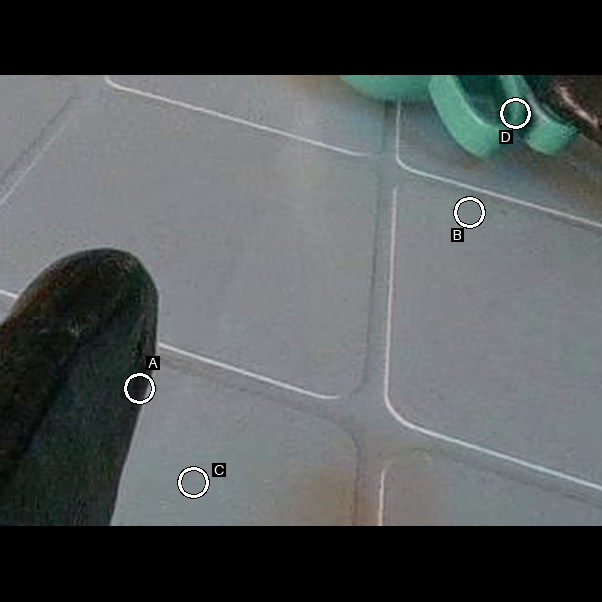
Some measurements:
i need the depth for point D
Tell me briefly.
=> The depth of point D is 24.1 centimeters.
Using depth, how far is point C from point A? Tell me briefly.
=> Point C and point A sit about 5.6 centimeters from each other.
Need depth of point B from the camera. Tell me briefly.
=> Point B lies at roughly 23.1 centimeters from the camera.
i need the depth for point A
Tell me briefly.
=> The camera is separated from point A by 9.7 centimeters.
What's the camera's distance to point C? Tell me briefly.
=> The camera is separated from point C by 14.8 centimeters.
